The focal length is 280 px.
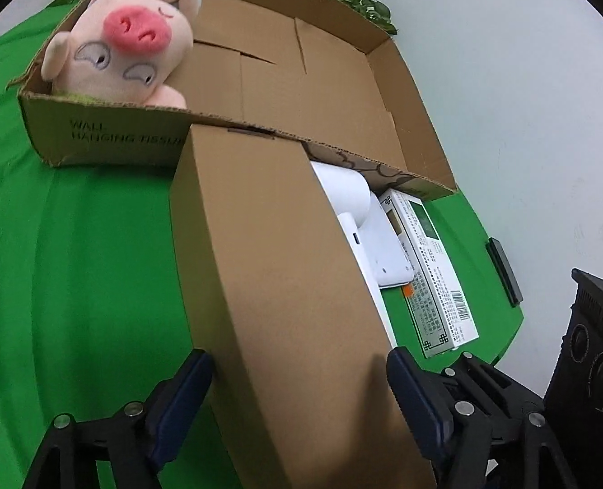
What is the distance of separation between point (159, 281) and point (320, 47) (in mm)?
432

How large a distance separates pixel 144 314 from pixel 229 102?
21.9cm

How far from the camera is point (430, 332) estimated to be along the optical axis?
0.815ft

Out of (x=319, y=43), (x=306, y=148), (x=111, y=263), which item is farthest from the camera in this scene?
(x=319, y=43)

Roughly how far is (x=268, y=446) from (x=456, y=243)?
477 mm

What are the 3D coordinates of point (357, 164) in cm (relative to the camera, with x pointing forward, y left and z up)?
(24.3, -5.0, 7.4)

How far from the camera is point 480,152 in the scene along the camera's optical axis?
2.266 feet

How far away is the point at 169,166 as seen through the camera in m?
0.194

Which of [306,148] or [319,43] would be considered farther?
[319,43]

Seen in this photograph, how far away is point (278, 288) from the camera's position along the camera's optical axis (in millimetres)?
119

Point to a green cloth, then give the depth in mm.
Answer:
[72, 257], 130 mm

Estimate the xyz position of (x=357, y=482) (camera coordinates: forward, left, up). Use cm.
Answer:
(8.0, -2.3, -9.5)

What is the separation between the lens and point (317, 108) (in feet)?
1.079

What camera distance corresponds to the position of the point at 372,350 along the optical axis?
0.124 metres

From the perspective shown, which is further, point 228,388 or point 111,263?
point 111,263

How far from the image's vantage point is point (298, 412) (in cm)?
9.1

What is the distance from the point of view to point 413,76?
86.8 centimetres

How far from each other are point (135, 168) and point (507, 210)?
0.839 m
